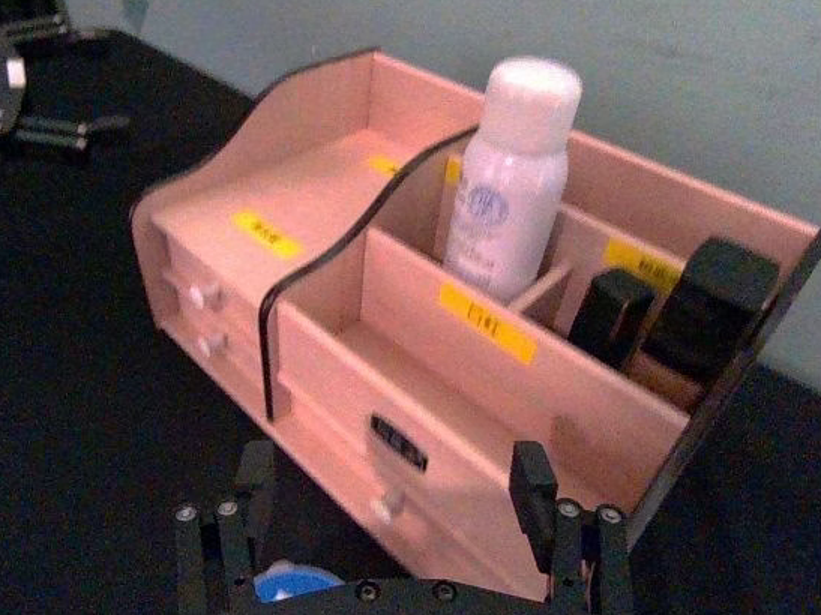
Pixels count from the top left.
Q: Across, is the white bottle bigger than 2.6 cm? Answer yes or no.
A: yes
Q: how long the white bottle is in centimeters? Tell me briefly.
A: Probably 9.8 cm.
